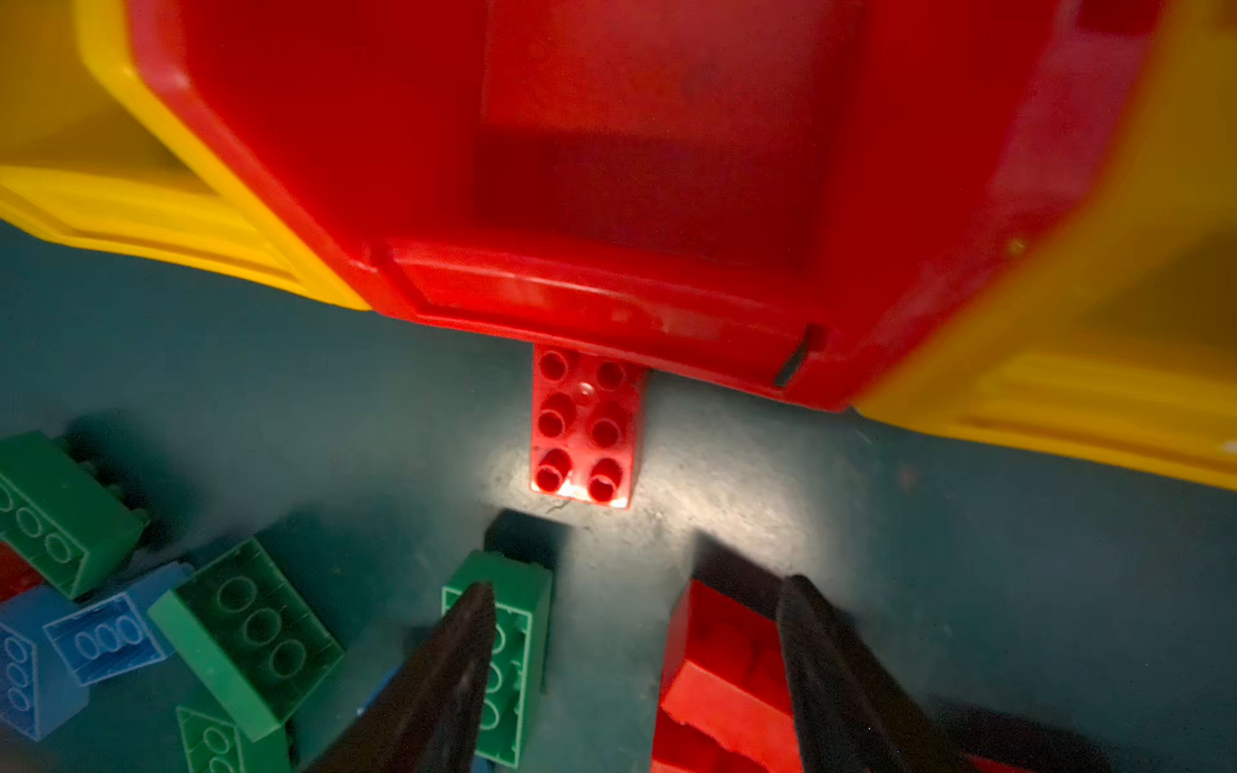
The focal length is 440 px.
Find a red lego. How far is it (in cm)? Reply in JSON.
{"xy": [586, 388], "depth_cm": 12.4}
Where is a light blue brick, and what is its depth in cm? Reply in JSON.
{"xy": [105, 639], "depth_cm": 18.6}
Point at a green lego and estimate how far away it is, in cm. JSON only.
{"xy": [522, 583], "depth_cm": 14.7}
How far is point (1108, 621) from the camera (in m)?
0.13
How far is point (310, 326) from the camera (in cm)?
15.9
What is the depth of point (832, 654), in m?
0.07
